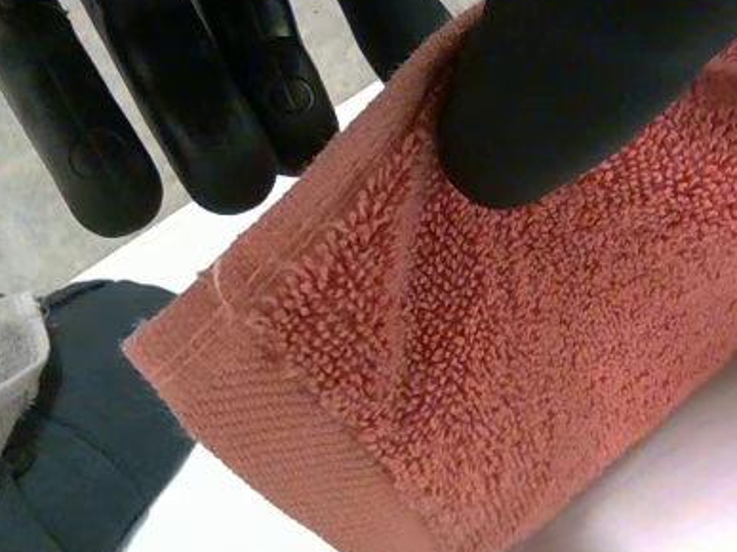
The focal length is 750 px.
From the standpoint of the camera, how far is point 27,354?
1.044 feet

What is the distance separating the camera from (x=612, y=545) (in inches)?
8.35

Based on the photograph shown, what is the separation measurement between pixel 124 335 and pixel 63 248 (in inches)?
14.39

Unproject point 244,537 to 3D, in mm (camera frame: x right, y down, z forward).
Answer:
(-46, 97, 281)

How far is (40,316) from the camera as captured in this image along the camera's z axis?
337 mm

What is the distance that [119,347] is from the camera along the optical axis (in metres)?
0.35

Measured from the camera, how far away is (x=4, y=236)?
655 millimetres

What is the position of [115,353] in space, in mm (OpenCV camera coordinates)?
(-119, 36, 346)

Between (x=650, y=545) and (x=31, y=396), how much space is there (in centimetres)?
23.6

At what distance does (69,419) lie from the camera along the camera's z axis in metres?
0.31

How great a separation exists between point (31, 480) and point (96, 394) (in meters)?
0.05

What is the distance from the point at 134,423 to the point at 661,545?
215 mm

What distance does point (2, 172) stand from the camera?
0.64 m

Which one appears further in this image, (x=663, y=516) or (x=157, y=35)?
(x=663, y=516)

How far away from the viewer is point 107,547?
29.1cm

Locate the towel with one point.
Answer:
(560, 332)
